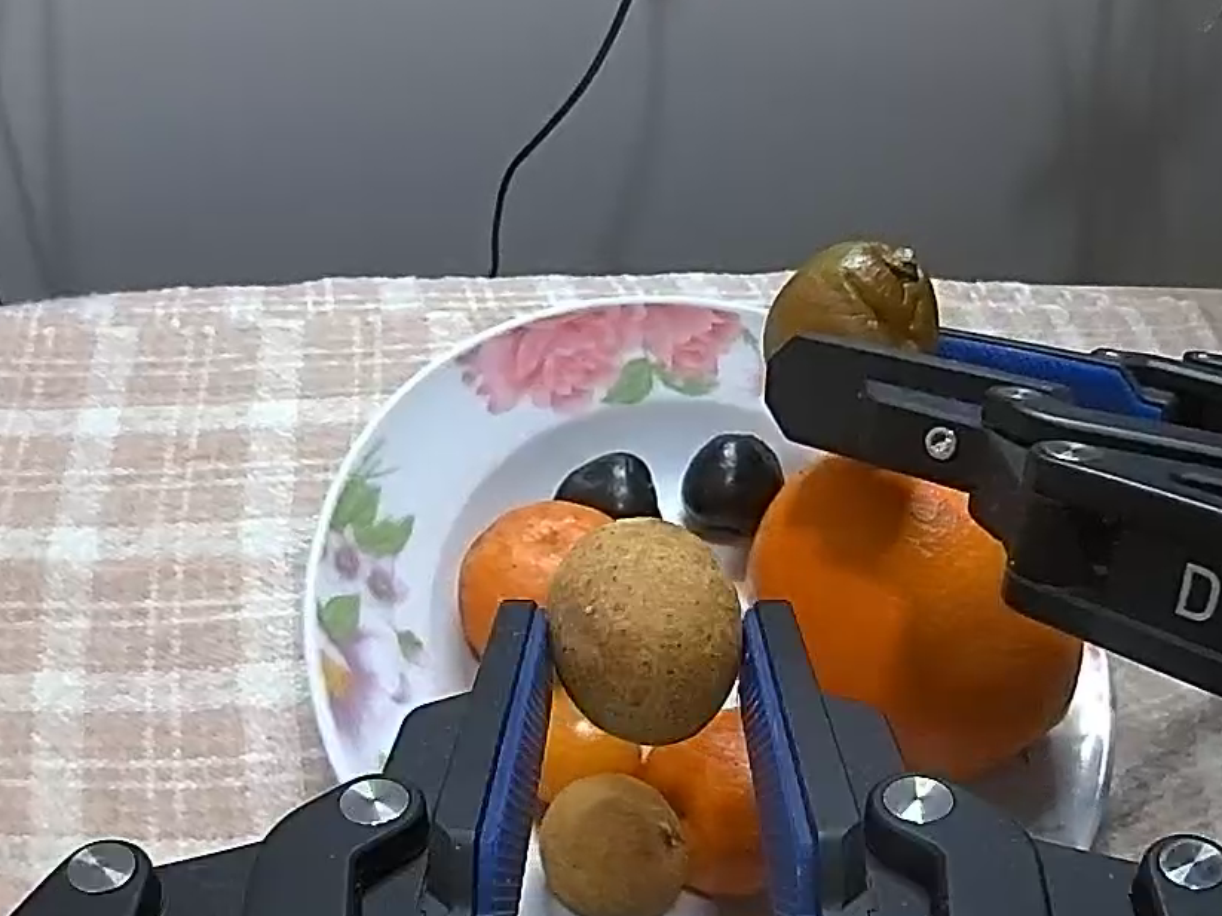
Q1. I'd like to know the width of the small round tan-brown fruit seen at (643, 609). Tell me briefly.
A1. Best guess: 1.0 in.

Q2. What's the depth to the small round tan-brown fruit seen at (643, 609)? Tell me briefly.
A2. 4.4 in or so.

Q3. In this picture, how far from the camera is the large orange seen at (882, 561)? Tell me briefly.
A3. I'd estimate 6.4 in.

